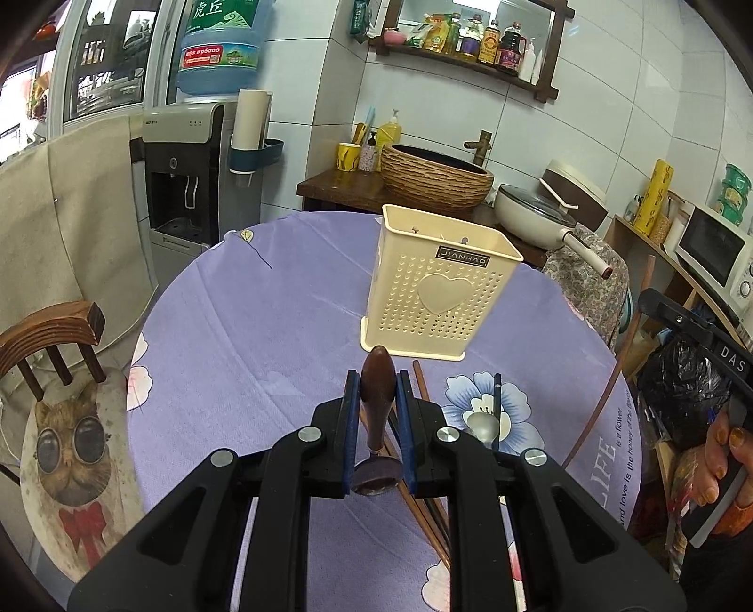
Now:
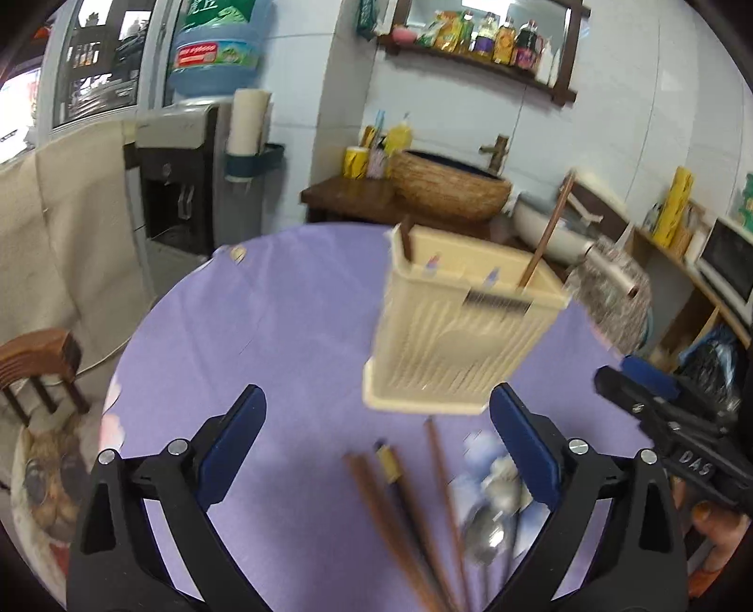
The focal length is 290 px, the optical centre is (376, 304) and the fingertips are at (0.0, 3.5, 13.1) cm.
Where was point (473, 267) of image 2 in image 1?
[447, 235]
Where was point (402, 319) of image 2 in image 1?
[390, 267]
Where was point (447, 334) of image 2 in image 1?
[426, 280]
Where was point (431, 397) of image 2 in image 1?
[416, 344]
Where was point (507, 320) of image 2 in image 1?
[472, 270]
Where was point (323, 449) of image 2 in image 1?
[327, 382]
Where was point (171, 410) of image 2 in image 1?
[194, 358]
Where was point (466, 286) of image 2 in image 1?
[439, 240]
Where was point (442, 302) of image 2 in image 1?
[420, 253]
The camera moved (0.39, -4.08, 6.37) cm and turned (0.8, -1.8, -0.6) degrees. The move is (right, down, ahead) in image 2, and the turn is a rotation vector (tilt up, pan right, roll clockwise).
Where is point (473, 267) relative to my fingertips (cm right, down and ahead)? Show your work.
In image 1: (447, 235)
Lens distortion: too large to triangulate
Depth ~ 24.8 cm
Right of the camera ~ 8.7 cm
Down from the camera ~ -3.3 cm
Offset = (right, down, depth) - fingertips = (8.7, -3.3, 24.8) - (0.0, 3.5, 13.1) = (8.7, -6.8, 11.7) cm
Would closing now pinch that exact spot? no
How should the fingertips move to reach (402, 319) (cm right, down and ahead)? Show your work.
In image 1: (390, 267)
Lens distortion: small
With the camera's turn undone = (390, 267) rotated by (-0.8, 1.8, 0.6) degrees = (399, 271)
Shift in y = 271 - 319 = -48 px
Pixels from centre = 271 - 304 = -33 px
Depth = (focal length * move down - pixels from centre * move ahead) / shift = (290 * (-4.08) - (-33) * 6.37) / (-48) = (-1183.2 - (-210.21)) / (-48) = -972.99 / (-48) = 20.3 cm
Right of the camera = (x - centre x) * depth / focal length = (402 - 376) * 20.3 / 290 = 1.8 cm
Down from the camera = (y - centre y) * depth / focal length = (319 - 304) * 20.3 / 290 = 1.1 cm
Offset = (right, down, depth) - fingertips = (1.8, 1.1, 20.3) - (0.0, 3.5, 13.1) = (1.8, -2.4, 7.2) cm
Would closing now pinch that exact spot? no
